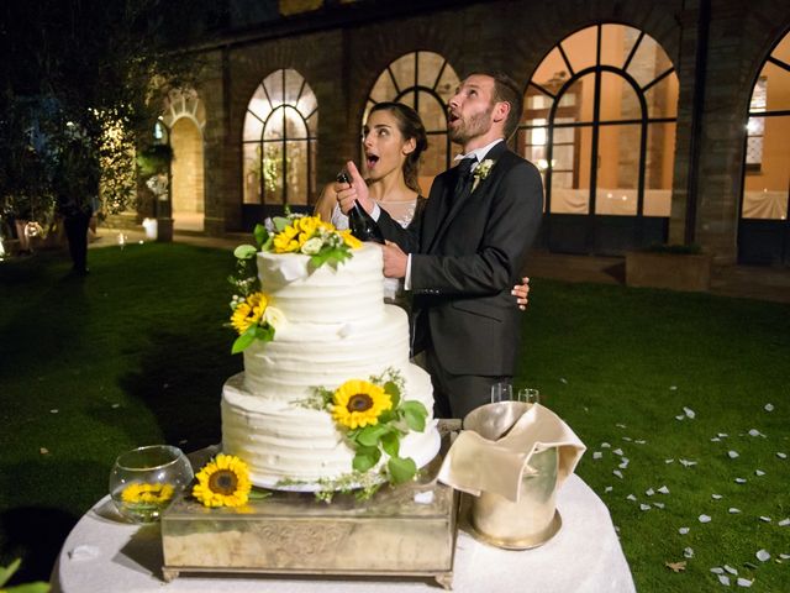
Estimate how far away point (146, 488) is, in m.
2.283
